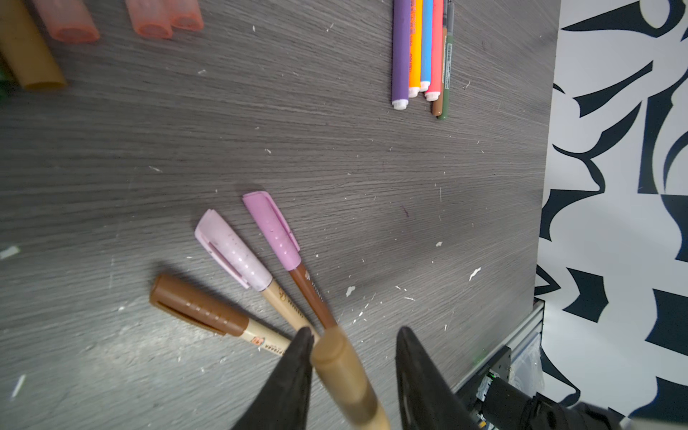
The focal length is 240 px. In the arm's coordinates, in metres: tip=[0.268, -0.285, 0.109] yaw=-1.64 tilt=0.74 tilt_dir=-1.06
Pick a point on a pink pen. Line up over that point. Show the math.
Pink pen: pixel (216, 235)
Spot straight below the gripper: (271, 276)
Gap right in the image ≈ -0.032 m
Gap up in the image ≈ 0.031 m
Image right, in the arm's axes = (cos(yaw), sin(yaw)) = (cos(-1.64), sin(-1.64)) = (-0.069, -0.998)
Image up, in the arm's axes = (-sin(yaw), cos(yaw)) = (0.998, -0.069)
Move = gap right × image right + gap up × image up = -0.032 × (-0.069, -0.998) + 0.031 × (0.998, -0.069) = (0.033, 0.030) m
New position = tip + move = (0.268, -0.285) + (0.033, 0.030) = (0.301, -0.255) m
Distance to move = √(0.033² + 0.030²) = 0.045 m
Lined up already (within 0.02 m)? 0.045 ≥ 0.02, so no
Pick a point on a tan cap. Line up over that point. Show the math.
Tan cap: pixel (335, 362)
Spot straight below the gripper: (271, 276)
Gap right in the image ≈ -0.018 m, ignoring height (the point only appears right of the landing spot because of the viewpoint)
Gap up in the image ≈ 0.011 m, ignoring height (the point only appears below the landing spot because of the viewpoint)
Image right, in the arm's axes = (cos(yaw), sin(yaw)) = (cos(-1.64), sin(-1.64)) = (-0.069, -0.998)
Image up, in the arm's axes = (-sin(yaw), cos(yaw)) = (0.998, -0.069)
Move = gap right × image right + gap up × image up = -0.018 × (-0.069, -0.998) + 0.011 × (0.998, -0.069) = (0.012, 0.017) m
New position = tip + move = (0.268, -0.285) + (0.012, 0.017) = (0.280, -0.268) m
Distance to move = √(0.012² + 0.017²) = 0.021 m
Lined up already (within 0.02 m)? 0.021 ≥ 0.02, so no
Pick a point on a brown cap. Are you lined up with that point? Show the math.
Brown cap: pixel (180, 299)
Spot straight below the gripper: (271, 276)
Gap right in the image ≈ -0.051 m
Gap up in the image ≈ -0.001 m
Image right, in the arm's axes = (cos(yaw), sin(yaw)) = (cos(-1.64), sin(-1.64)) = (-0.069, -0.998)
Image up, in the arm's axes = (-sin(yaw), cos(yaw)) = (0.998, -0.069)
Move = gap right × image right + gap up × image up = -0.051 × (-0.069, -0.998) + (-0.001) × (0.998, -0.069) = (0.003, 0.051) m
New position = tip + move = (0.268, -0.285) + (0.003, 0.051) = (0.271, -0.234) m
Distance to move = √(0.003² + 0.051²) = 0.051 m
Lined up (within 0.02 m)? 0.051 ≥ 0.02, so no
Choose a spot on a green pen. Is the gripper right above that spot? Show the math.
Green pen: pixel (443, 114)
Spot straight below the gripper: (271, 276)
Gap right in the image ≈ 0.190 m
Gap up in the image ≈ 0.130 m
Image right, in the arm's axes = (cos(yaw), sin(yaw)) = (cos(-1.64), sin(-1.64)) = (-0.069, -0.998)
Image up, in the arm's axes = (-sin(yaw), cos(yaw)) = (0.998, -0.069)
Move = gap right × image right + gap up × image up = 0.190 × (-0.069, -0.998) + 0.130 × (0.998, -0.069) = (0.117, -0.199) m
New position = tip + move = (0.268, -0.285) + (0.117, -0.199) = (0.385, -0.484) m
Distance to move = √(0.117² + (-0.199)²) = 0.231 m
Lined up (within 0.02 m)? 0.231 ≥ 0.02, so no
